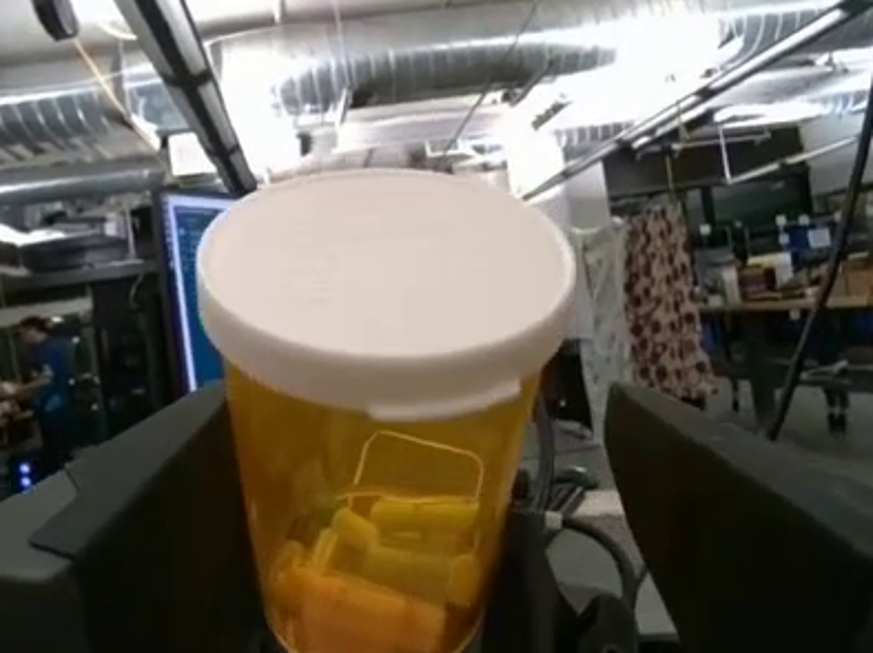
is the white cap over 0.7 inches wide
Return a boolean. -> True
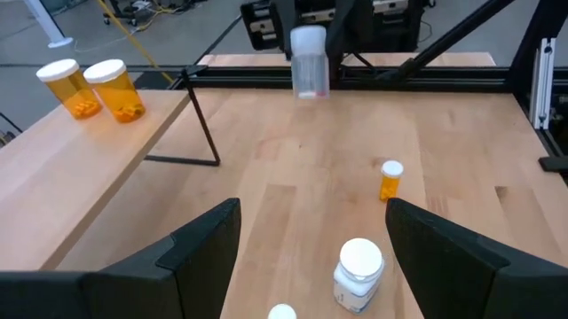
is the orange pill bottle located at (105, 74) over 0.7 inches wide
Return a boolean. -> True
